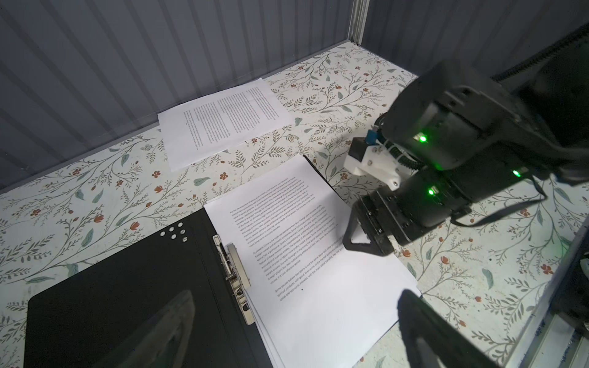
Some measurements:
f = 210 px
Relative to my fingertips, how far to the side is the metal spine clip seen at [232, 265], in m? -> Left 0.093m.
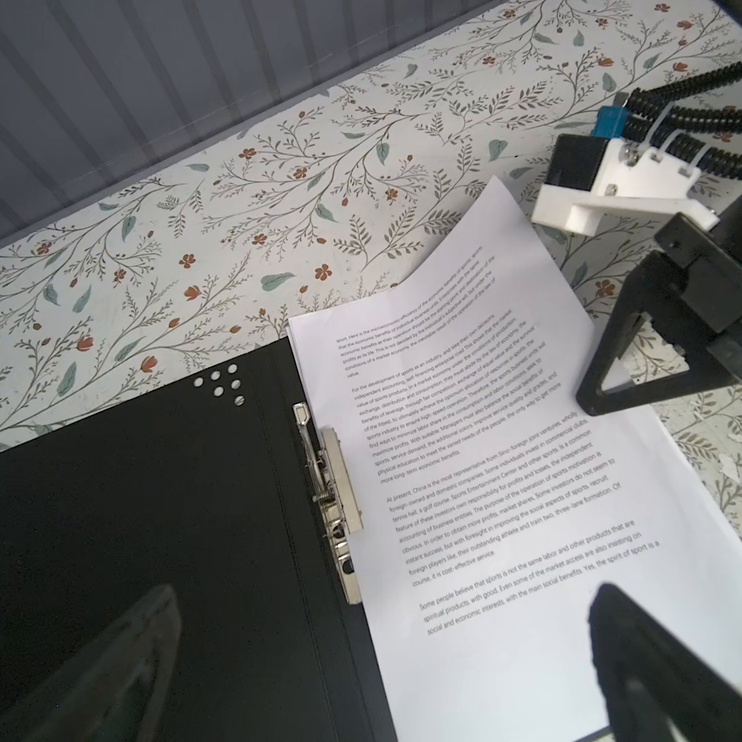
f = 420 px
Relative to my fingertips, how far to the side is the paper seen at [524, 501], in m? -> Right 0.097m.
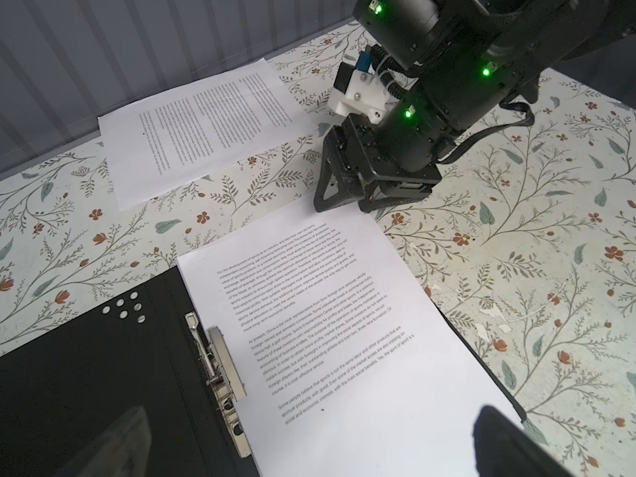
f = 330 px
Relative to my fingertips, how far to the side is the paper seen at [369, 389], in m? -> Right 0.057m.
